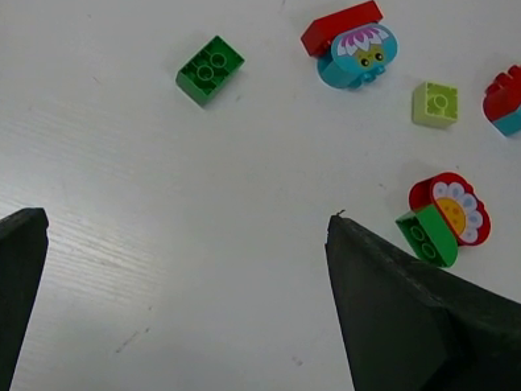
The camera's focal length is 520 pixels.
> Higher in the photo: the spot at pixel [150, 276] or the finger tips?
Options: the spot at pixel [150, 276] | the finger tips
the finger tips
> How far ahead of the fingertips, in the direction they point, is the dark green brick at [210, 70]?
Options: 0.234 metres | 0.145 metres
0.234 metres
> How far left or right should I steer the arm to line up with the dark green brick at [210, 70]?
0.009 metres right
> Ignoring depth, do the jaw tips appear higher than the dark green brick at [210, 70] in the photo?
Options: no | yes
no
